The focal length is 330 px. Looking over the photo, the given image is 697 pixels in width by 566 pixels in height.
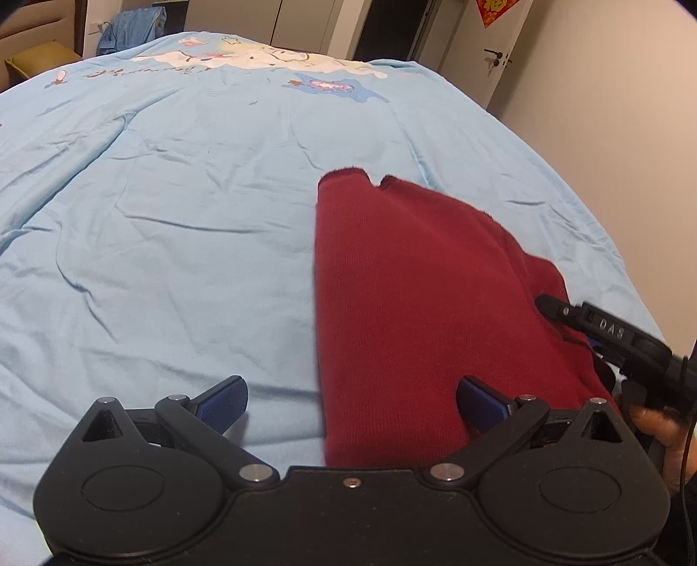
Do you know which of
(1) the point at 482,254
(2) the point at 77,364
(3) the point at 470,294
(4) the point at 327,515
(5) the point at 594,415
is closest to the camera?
(4) the point at 327,515

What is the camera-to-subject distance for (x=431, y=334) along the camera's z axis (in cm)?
16.8

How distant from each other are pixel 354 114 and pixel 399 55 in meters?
4.049

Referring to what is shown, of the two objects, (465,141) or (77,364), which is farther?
(465,141)

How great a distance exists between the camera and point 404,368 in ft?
0.497

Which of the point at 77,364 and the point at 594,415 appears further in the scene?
the point at 77,364

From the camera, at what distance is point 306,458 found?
15.0cm

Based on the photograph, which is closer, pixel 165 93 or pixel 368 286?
pixel 368 286

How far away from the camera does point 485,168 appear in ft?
1.731

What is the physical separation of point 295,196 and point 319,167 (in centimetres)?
8.3

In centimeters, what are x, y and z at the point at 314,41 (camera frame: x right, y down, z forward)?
(-33.3, -215.1, 207.4)

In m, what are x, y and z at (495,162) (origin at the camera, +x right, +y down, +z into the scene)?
(0.281, -0.274, 0.568)

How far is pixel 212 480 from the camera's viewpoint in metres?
0.054

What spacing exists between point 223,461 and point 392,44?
15.180 feet

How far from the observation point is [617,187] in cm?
121.3

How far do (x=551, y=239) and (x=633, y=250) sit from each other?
51.70 inches

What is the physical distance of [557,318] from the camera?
23.7 centimetres

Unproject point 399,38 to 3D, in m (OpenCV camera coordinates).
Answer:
(0.579, -3.373, 3.173)

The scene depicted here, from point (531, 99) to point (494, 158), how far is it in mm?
1959

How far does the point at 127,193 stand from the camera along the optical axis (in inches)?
9.45

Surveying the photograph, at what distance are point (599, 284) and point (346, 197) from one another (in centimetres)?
38.3

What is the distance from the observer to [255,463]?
6.4 centimetres

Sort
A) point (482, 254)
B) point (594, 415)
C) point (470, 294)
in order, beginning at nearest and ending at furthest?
1. point (594, 415)
2. point (470, 294)
3. point (482, 254)
